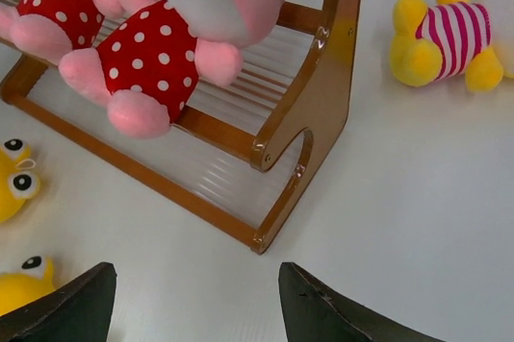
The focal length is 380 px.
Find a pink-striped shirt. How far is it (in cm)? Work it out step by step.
Location: (457, 27)
Opposite edges: (443, 5), (468, 62)
Apparent span = √((468 − 443)² + (62 − 5)²) = 62 px
Physical span ≈ 6.6 cm
Distance from the camera = focal length × physical span ÷ apparent span = 380 × 6.6 ÷ 62 = 40.5 cm
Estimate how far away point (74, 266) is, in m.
0.486
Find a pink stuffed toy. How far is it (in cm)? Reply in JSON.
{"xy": [185, 33], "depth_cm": 27.3}
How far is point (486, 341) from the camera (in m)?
0.337
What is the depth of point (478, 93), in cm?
40.9
